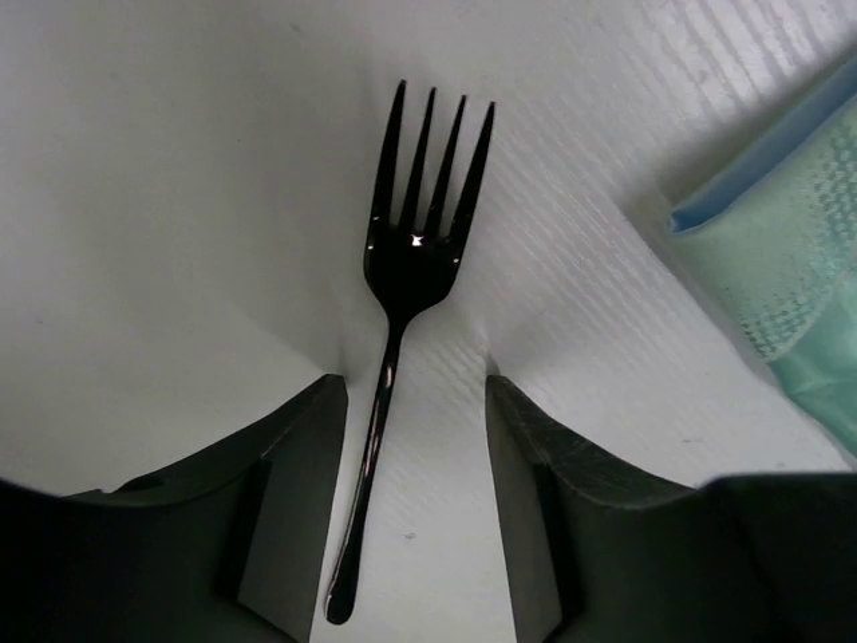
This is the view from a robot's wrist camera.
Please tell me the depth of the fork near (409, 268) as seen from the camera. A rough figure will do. Roughly 5in.
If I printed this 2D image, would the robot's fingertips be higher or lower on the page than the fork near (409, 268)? Lower.
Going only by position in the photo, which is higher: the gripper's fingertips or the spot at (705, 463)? The gripper's fingertips.
